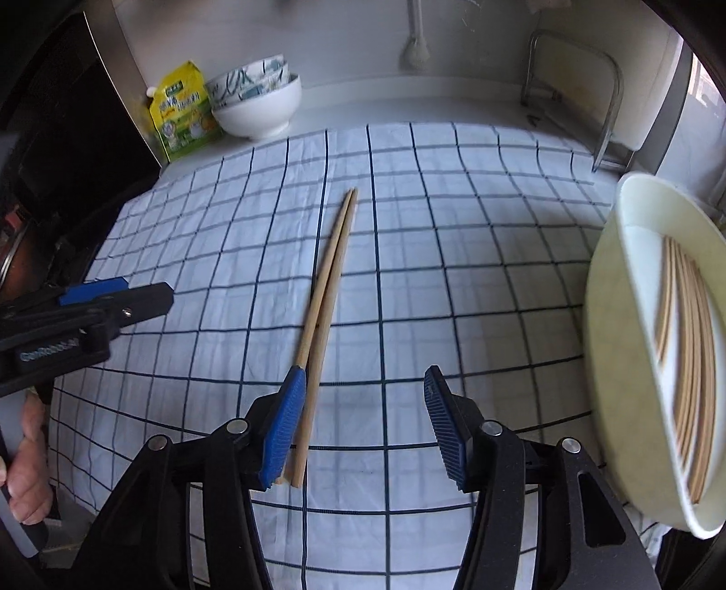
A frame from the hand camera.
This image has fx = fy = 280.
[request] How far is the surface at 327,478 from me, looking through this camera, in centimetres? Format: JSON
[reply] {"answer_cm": 13.6}
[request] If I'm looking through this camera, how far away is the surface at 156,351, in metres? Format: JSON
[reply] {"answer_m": 0.188}
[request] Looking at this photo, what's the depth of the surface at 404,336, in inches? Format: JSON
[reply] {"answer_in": 6.8}
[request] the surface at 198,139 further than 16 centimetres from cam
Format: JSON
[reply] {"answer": true}
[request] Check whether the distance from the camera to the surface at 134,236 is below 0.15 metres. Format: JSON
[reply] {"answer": false}
